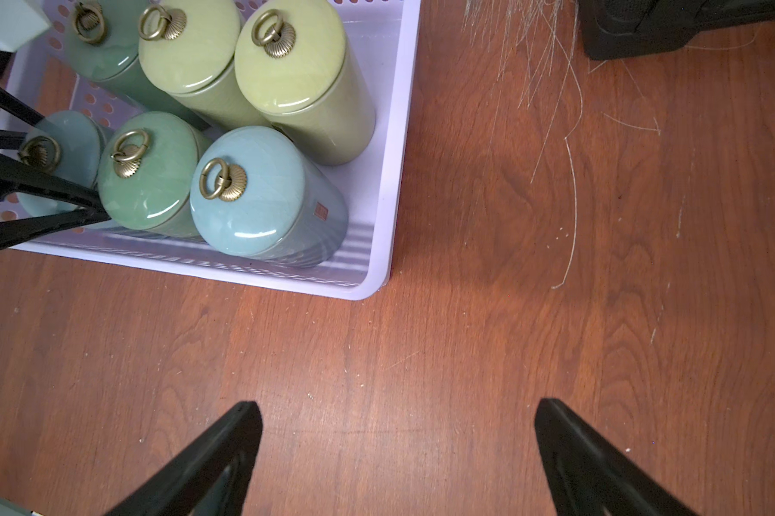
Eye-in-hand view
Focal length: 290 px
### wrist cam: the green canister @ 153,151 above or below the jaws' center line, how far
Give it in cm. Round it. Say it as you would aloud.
Up by six centimetres.

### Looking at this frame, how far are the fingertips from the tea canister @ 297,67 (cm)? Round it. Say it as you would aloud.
Nineteen centimetres.

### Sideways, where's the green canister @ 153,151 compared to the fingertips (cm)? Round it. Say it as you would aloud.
Left by sixteen centimetres.

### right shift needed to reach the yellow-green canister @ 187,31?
No.

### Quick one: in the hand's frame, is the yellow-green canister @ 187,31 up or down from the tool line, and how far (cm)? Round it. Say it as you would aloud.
Up by thirteen centimetres.

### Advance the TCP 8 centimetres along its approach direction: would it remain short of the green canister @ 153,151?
Yes.

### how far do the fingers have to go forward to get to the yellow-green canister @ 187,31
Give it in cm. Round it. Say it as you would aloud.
Seventeen centimetres.

